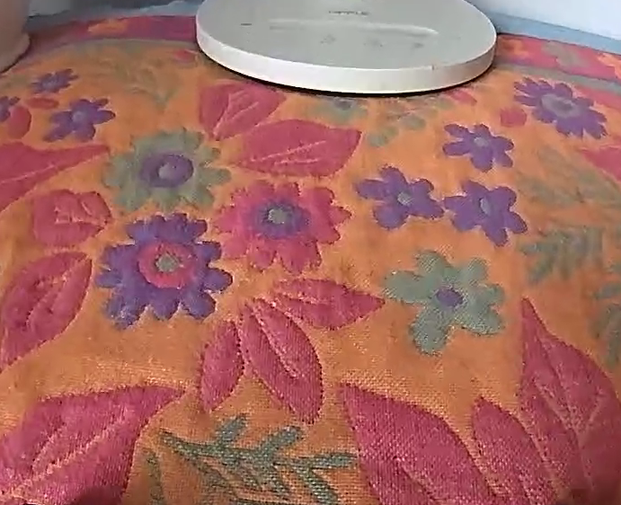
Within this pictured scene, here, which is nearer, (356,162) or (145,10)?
(356,162)

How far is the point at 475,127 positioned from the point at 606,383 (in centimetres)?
12.1

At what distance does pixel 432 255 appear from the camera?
16.0 cm

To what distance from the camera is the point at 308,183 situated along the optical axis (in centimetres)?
18.3

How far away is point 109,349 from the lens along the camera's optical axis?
0.435 feet

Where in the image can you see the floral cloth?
(298, 309)

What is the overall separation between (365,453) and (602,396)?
66mm

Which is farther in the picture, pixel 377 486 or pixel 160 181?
pixel 160 181

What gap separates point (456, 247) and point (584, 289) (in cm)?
4.2

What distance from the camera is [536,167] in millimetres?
198

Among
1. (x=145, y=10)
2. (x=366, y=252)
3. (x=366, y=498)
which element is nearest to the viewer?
(x=366, y=498)

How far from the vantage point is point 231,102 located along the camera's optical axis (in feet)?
0.731

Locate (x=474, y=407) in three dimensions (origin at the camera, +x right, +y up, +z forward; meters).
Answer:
(0.039, -0.036, 0.123)

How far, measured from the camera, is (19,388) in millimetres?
122

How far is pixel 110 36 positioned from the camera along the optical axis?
283mm

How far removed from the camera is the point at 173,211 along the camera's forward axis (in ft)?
0.565

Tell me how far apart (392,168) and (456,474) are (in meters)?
0.112

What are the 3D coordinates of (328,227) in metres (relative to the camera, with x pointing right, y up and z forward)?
(0.005, 0.008, 0.167)
